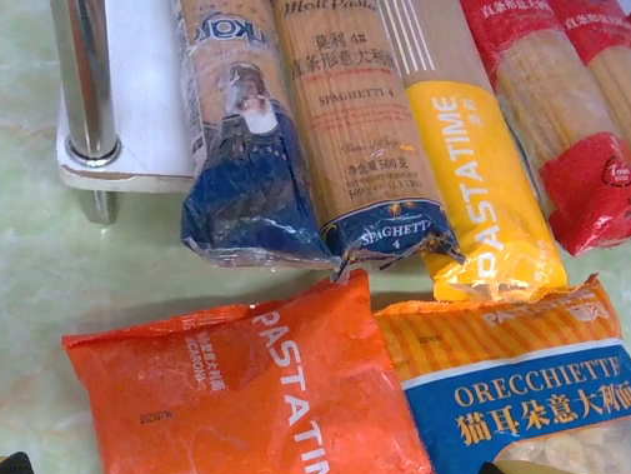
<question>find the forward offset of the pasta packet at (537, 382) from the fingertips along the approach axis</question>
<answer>164 mm</answer>
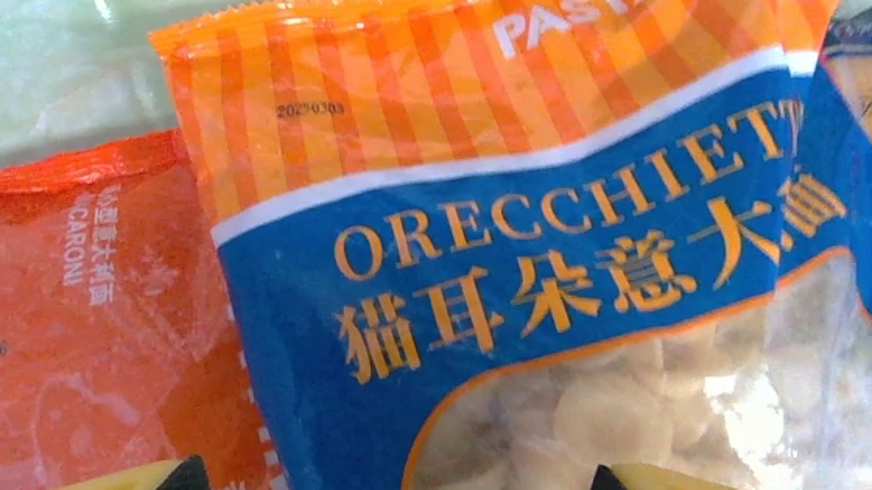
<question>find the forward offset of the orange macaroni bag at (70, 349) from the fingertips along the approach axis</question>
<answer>51 mm</answer>
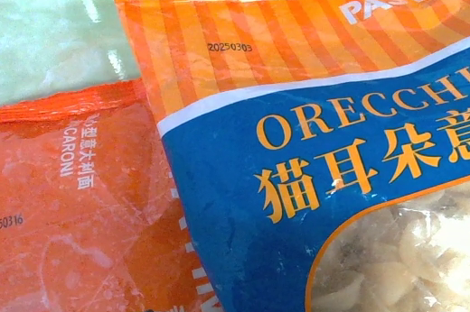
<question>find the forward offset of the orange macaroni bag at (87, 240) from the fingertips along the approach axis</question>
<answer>34 mm</answer>
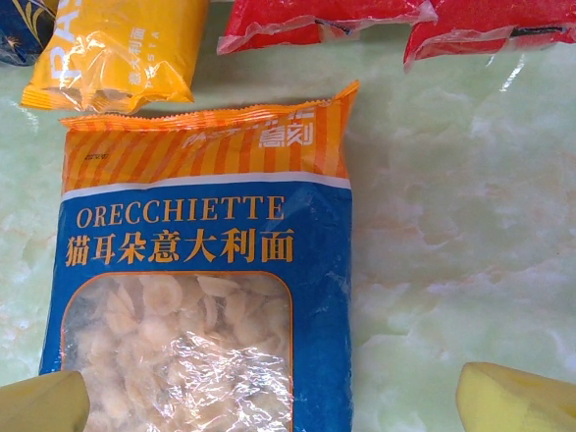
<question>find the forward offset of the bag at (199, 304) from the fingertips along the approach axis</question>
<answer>83 mm</answer>
